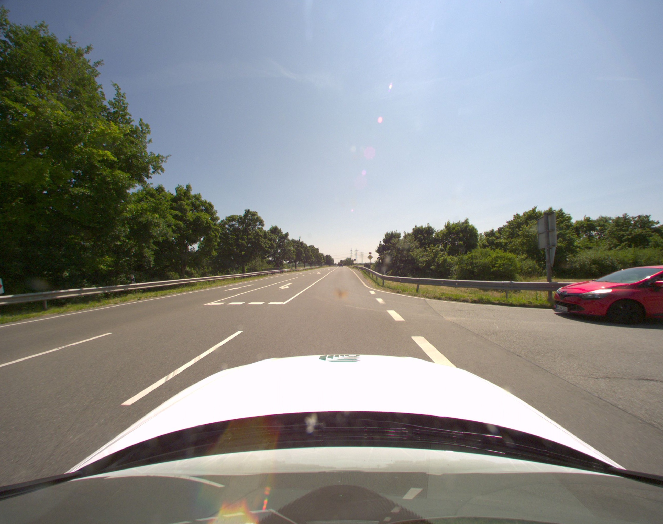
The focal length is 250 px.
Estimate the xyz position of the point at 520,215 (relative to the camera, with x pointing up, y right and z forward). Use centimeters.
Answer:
(754, 3121, 4188)

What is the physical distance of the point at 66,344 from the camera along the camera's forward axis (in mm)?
5003

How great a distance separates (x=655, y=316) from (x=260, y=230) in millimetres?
34326

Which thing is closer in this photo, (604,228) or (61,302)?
(61,302)

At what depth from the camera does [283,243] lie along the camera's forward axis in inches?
2038

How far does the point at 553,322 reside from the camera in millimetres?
6171

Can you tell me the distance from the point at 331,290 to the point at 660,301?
39.4ft

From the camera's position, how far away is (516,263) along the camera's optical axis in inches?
1042

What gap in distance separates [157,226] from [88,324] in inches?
367

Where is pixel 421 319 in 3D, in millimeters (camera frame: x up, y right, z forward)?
(-1537, 2232, 6495)

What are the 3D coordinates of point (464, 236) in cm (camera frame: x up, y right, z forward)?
(381, 2022, 3916)

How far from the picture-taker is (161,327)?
6.14 meters

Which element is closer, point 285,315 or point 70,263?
point 285,315

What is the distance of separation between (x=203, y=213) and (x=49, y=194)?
10.7 meters

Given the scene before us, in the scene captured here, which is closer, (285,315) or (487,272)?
(285,315)

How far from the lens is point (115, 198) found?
10.8 meters

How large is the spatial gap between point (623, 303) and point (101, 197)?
59.5 ft

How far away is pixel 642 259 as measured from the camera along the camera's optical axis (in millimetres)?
28515

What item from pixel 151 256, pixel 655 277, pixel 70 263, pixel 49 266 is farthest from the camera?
pixel 151 256

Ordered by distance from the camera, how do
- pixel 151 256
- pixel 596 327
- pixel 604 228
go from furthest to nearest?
pixel 604 228
pixel 151 256
pixel 596 327

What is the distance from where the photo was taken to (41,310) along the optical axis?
356 inches

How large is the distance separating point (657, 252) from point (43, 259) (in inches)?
2113

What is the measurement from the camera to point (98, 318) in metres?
7.73
